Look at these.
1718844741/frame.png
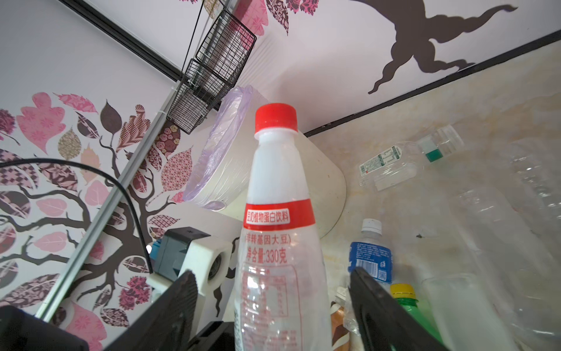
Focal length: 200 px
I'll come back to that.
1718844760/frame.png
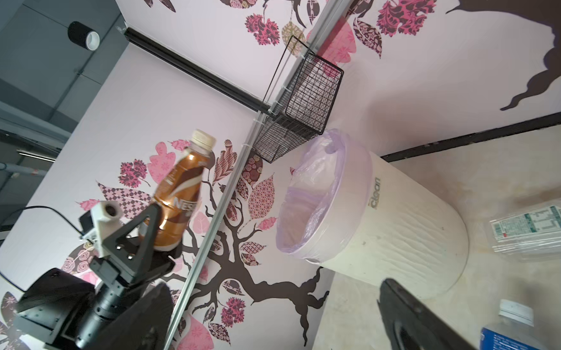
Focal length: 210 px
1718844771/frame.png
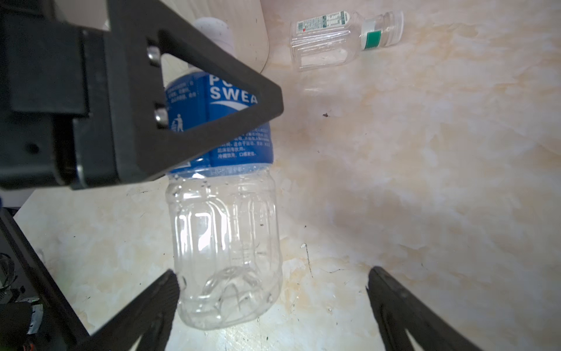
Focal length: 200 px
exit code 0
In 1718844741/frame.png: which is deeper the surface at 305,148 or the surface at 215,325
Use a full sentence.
Of the surface at 305,148 and the surface at 215,325, the more remote from the camera is the surface at 305,148.
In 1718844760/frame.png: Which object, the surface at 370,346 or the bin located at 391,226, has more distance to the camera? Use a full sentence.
Of the two, the surface at 370,346 and the bin located at 391,226, the farther is the surface at 370,346.
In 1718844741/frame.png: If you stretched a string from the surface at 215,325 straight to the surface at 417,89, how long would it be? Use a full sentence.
The actual distance between the surface at 215,325 and the surface at 417,89 is close to 57.3 cm.
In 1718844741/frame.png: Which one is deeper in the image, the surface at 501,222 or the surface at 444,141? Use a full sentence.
Comparing the surface at 501,222 and the surface at 444,141, the more distant object is the surface at 444,141.
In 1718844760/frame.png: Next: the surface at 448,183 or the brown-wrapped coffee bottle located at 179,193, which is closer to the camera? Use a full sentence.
From the camera's viewpoint, the closer of the surface at 448,183 and the brown-wrapped coffee bottle located at 179,193 is the brown-wrapped coffee bottle located at 179,193.
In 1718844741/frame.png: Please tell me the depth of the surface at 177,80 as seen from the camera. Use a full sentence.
As far as I can tell, the surface at 177,80 is 69.9 cm from the camera.
